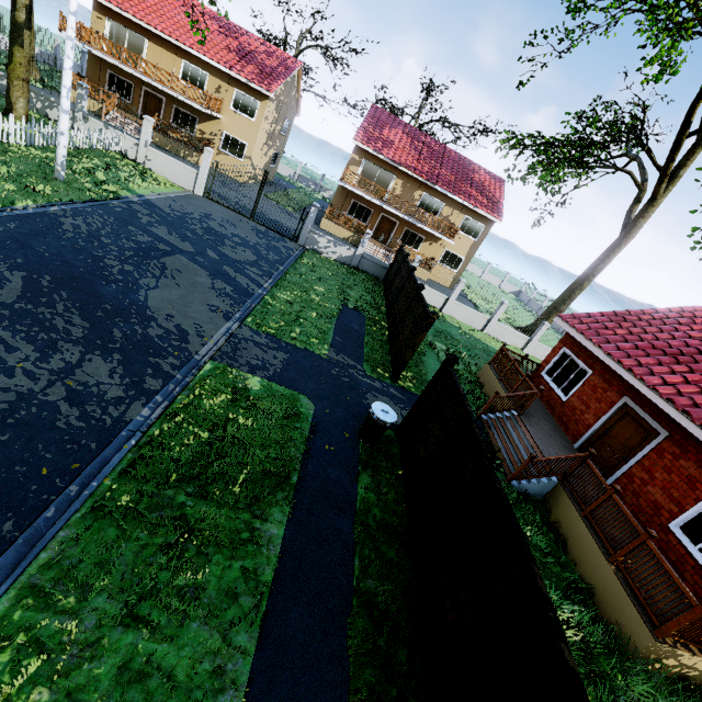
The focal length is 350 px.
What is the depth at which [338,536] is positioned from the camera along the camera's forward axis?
19.5 ft

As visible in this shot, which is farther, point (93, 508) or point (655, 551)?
point (655, 551)

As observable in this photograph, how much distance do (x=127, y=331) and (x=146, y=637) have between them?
6.13 m

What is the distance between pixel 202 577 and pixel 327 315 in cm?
1014

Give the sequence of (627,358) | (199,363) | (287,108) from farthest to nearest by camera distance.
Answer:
(287,108) > (627,358) > (199,363)

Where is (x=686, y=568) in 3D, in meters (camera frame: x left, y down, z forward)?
(-7.30, 4.74, 7.65)

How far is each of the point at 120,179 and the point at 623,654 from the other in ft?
74.4

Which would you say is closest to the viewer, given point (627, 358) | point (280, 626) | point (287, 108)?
point (280, 626)

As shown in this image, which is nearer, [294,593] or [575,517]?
[294,593]

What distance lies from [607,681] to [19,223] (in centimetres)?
1639

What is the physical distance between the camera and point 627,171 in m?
24.7

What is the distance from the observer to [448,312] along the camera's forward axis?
22.5 meters

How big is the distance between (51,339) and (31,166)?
9983mm

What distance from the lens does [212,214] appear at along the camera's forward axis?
1808 cm

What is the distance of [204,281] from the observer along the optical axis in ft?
38.3

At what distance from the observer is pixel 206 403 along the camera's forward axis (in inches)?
280

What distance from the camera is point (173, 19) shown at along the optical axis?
998 inches

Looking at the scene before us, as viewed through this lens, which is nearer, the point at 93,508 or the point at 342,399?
the point at 93,508

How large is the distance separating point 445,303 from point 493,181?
16226 mm

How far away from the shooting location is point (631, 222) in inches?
950

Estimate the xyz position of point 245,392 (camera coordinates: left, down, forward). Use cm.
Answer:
(241, 94, 799)

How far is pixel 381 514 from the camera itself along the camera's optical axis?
673cm

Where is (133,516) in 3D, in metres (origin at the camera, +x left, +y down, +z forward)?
(3.04, 2.30, 4.89)
